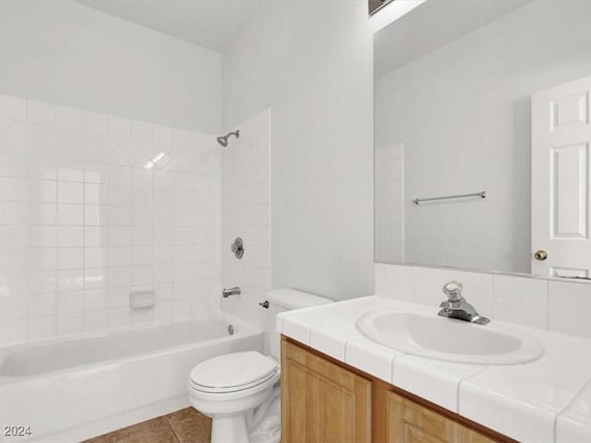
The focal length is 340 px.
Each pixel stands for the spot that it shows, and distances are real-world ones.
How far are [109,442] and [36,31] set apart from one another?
248cm

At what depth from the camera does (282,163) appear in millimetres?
2097

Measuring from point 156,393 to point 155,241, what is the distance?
1.11 metres

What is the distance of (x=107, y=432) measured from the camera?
1.84 m

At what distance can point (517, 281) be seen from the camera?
39.8 inches

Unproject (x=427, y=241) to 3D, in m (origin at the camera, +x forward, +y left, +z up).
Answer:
(1.30, -0.51, -0.08)

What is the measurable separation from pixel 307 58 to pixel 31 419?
2.26 metres

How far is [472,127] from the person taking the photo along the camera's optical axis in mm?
1163

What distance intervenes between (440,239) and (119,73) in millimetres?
2475

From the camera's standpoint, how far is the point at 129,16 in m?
2.45

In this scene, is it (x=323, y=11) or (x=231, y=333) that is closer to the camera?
(x=323, y=11)

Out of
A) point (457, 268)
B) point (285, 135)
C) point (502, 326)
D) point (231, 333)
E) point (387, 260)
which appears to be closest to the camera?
point (502, 326)

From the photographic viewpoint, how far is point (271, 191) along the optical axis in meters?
2.22

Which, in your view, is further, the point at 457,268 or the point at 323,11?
the point at 323,11

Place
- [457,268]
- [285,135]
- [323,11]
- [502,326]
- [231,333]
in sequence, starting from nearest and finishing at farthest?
[502,326] → [457,268] → [323,11] → [285,135] → [231,333]

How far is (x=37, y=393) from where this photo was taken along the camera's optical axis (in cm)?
164

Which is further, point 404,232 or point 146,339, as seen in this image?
point 146,339

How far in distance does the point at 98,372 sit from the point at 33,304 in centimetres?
79

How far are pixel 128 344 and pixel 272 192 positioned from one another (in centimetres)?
149

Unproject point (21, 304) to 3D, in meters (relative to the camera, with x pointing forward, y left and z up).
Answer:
(2.14, 1.69, -0.51)

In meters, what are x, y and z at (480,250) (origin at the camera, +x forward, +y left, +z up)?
(1.12, -0.62, -0.10)

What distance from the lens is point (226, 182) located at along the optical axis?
2.84 m

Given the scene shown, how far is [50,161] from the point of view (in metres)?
2.24
